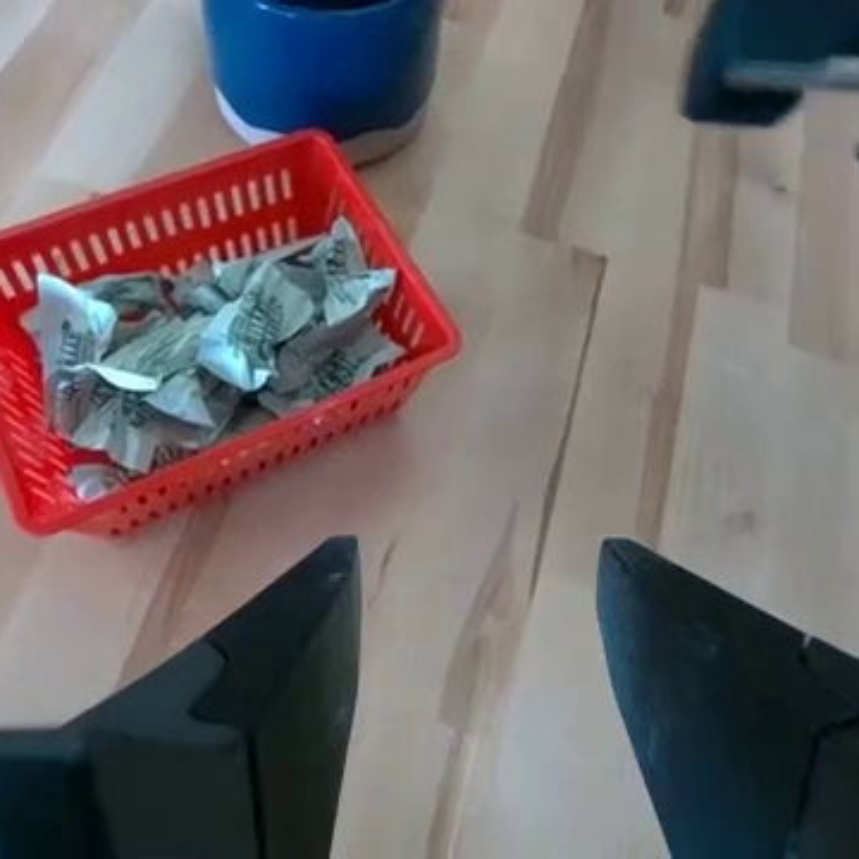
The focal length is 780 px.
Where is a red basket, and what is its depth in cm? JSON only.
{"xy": [266, 199], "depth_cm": 31.2}
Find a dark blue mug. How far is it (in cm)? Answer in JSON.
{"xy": [323, 63], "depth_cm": 31.0}
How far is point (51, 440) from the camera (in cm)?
28.1
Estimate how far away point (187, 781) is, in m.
0.046
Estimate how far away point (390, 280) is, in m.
0.278
